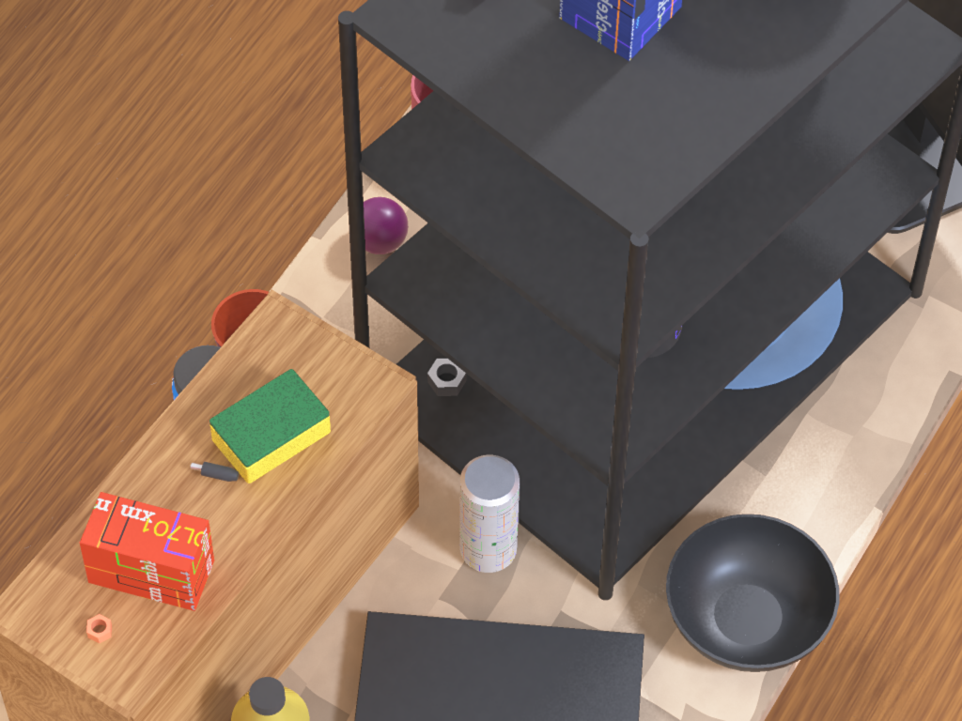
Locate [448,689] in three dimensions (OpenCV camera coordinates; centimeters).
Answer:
(-2.9, 29.5, 265.4)

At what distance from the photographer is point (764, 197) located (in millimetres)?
2493

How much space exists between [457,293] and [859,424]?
43.4 cm

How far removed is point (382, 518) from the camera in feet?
8.874

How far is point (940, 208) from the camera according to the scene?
277.9cm

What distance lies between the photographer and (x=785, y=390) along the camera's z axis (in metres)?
2.839

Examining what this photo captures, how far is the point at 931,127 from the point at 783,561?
0.519 m

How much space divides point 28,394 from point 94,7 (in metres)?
0.627

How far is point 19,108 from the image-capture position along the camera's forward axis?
3.984m

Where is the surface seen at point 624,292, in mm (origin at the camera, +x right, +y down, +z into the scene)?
(118, -56, 2441)

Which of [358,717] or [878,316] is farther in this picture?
[878,316]

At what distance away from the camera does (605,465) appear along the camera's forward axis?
2.573 meters

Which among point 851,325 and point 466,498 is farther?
point 851,325

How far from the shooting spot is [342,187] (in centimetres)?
392.0

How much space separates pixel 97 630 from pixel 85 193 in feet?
5.032

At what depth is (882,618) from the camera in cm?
358.9
